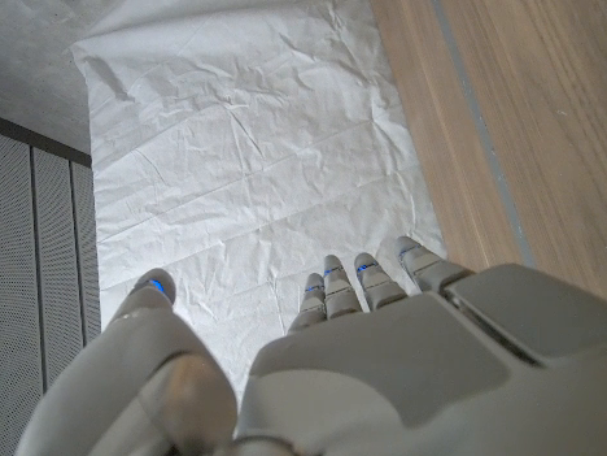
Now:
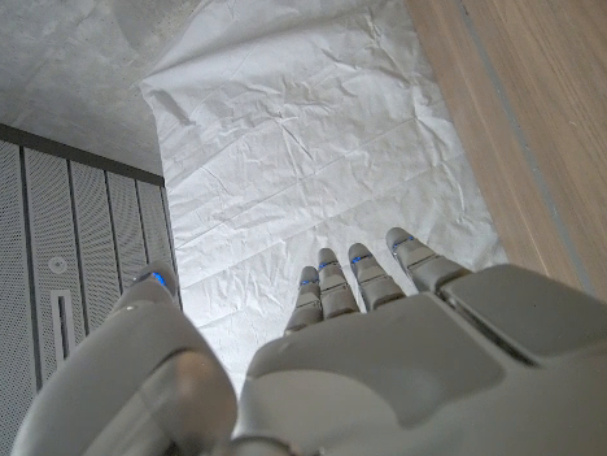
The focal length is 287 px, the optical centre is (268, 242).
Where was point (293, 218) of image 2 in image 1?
[235, 218]
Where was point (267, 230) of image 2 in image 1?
[206, 229]
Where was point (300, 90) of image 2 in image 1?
[253, 76]
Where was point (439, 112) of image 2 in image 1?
[396, 117]
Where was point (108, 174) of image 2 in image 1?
[35, 151]
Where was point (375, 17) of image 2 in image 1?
[337, 7]
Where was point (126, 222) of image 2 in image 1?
[53, 208]
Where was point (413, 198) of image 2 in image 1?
[364, 206]
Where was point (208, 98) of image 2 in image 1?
[150, 72]
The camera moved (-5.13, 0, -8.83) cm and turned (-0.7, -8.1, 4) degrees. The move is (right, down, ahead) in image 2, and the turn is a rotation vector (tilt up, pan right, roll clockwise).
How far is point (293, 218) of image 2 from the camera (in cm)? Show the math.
Match in image 1: (235, 218)
Lens distortion: small
Without the rotation = (235, 218) rotated by (0.7, 8.1, -4) degrees = (274, 216)
Shift in x = 274 - 293 = -19 px
Pixels from centre = 274 - 268 = 6 px
Depth = (focal length * move right - pixels from centre * move ahead) / shift = (287 * (-5.13) - 6 * (-8.83)) / (-19) = (-1472.31 - (-52.98)) / (-19) = -1419.33 / (-19) = 74.7 cm
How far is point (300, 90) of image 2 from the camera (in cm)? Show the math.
Match in image 1: (253, 76)
Lens distortion: small, but non-square pixels can throw off triangulation
Depth by eye ~ 78.3 cm
